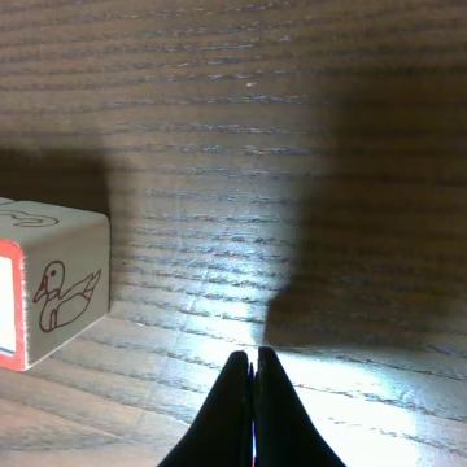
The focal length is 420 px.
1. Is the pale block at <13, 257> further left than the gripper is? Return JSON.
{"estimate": true}
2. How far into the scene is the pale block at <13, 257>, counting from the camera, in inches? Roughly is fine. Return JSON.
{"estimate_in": 3}
